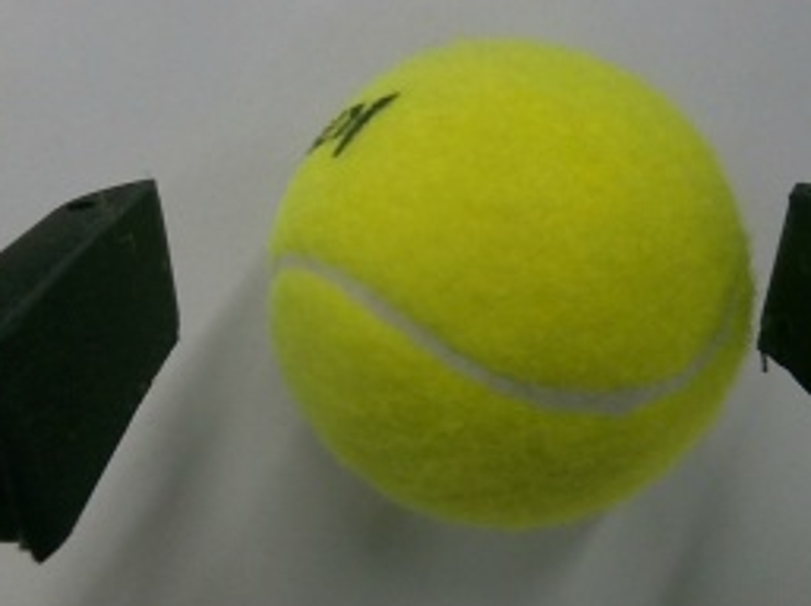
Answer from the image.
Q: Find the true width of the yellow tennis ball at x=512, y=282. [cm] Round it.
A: I'd say 6 centimeters.
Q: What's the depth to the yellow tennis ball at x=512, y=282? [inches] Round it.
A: Looks like 3 inches.
